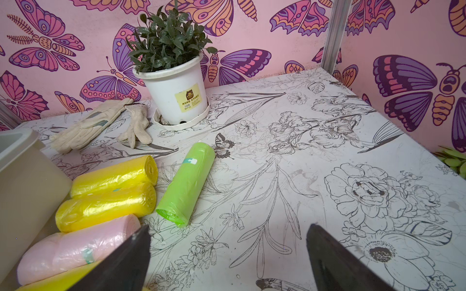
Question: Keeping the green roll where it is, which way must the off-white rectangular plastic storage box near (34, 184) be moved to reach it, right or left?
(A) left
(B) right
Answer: B

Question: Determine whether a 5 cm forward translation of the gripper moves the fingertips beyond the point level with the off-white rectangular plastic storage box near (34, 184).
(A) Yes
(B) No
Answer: B

